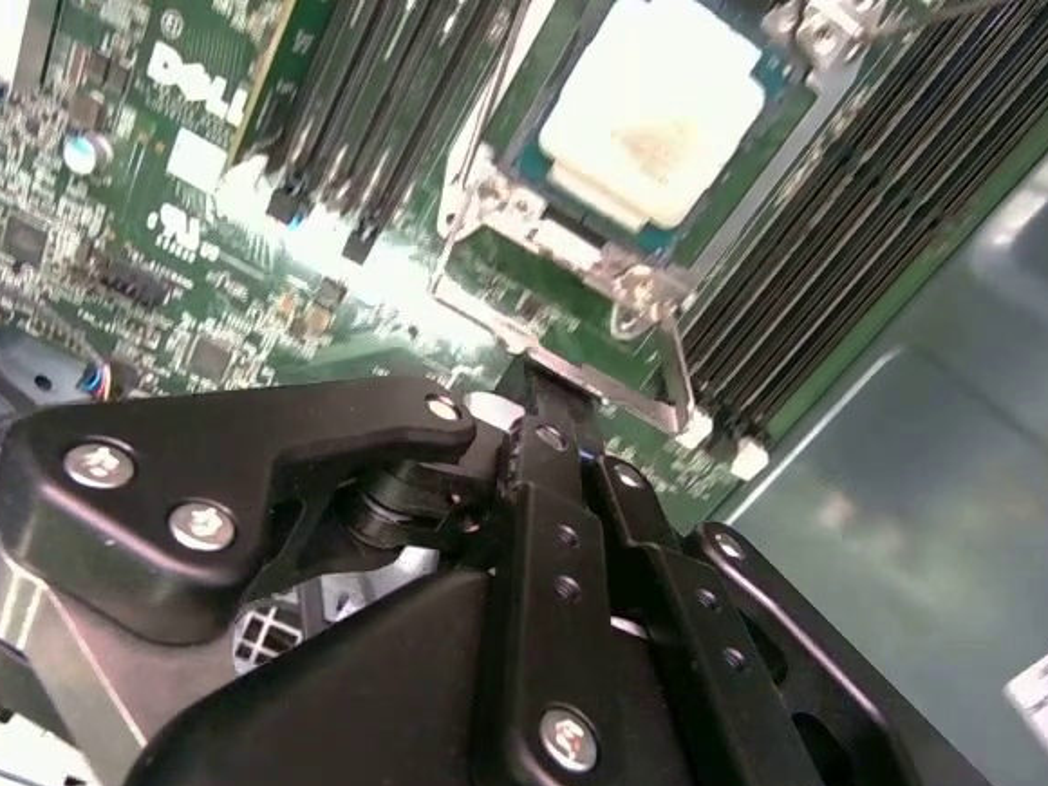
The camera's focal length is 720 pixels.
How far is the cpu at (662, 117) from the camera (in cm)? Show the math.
Physical size: about 4.4 cm
Opposite edges: (576, 62), (728, 159)
Apparent size = sqrt((728 - 576)^2 + (159 - 62)^2) = 180 px
Distance = focal length * physical size / apparent size = 720 * 4.4 / 180 = 17.6 cm
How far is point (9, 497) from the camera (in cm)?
6.8
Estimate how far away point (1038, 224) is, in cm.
17.9
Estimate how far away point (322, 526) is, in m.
0.12
